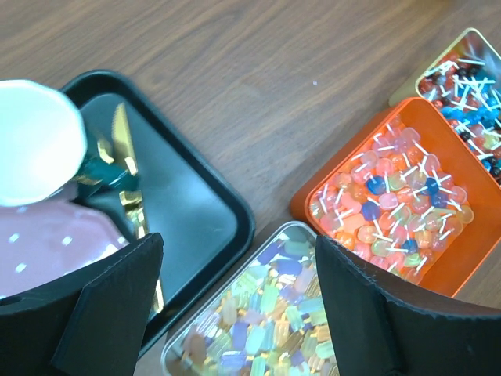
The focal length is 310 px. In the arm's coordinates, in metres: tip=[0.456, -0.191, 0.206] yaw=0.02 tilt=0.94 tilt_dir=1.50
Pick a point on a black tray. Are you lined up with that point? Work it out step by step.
Black tray: pixel (187, 204)
Spot straight below the gripper: (222, 229)
Error right in the picture ≈ -0.038 m
Error up in the picture ≈ 0.027 m
Picture right, in the arm's axes = (cos(yaw), sin(yaw)) = (cos(0.02), sin(0.02)) = (1.000, 0.020)
Picture up, in the arm's axes = (-sin(yaw), cos(yaw)) = (-0.020, 1.000)
Move = error right × picture right + error up × picture up = -0.038 × (1.000, 0.020) + 0.027 × (-0.020, 1.000) = (-0.039, 0.026) m
New position = tip + move = (0.456, -0.191) + (-0.039, 0.026) = (0.417, -0.165) m
Length of the move = √((-0.039)² + 0.026²) = 0.047 m
Lined up (within 0.02 m)? 0.047 ≥ 0.02, so no
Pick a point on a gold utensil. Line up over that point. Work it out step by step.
Gold utensil: pixel (120, 157)
Spot straight below the gripper: (222, 229)
Error right in the picture ≈ -0.107 m
Error up in the picture ≈ 0.073 m
Picture right, in the arm's axes = (cos(yaw), sin(yaw)) = (cos(0.02), sin(0.02)) = (1.000, 0.020)
Picture up, in the arm's axes = (-sin(yaw), cos(yaw)) = (-0.020, 1.000)
Move = error right × picture right + error up × picture up = -0.107 × (1.000, 0.020) + 0.073 × (-0.020, 1.000) = (-0.108, 0.071) m
New position = tip + move = (0.456, -0.191) + (-0.108, 0.071) = (0.348, -0.120) m
Length of the move = √((-0.108)² + 0.071²) = 0.129 m
Lined up to begin with (within 0.02 m)? 0.129 ≥ 0.02, so no
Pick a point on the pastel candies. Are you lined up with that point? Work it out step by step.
Pastel candies: pixel (266, 329)
Spot straight below the gripper: (222, 229)
Error right in the picture ≈ 0.049 m
Error up in the picture ≈ -0.108 m
Picture right, in the arm's axes = (cos(yaw), sin(yaw)) = (cos(0.02), sin(0.02)) = (1.000, 0.020)
Picture up, in the arm's axes = (-sin(yaw), cos(yaw)) = (-0.020, 1.000)
Move = error right × picture right + error up × picture up = 0.049 × (1.000, 0.020) + (-0.108) × (-0.020, 1.000) = (0.051, -0.107) m
New position = tip + move = (0.456, -0.191) + (0.051, -0.107) = (0.507, -0.298) m
Length of the move = √(0.051² + (-0.107)²) = 0.119 m
Lined up (within 0.02 m)? 0.119 ≥ 0.02, so no
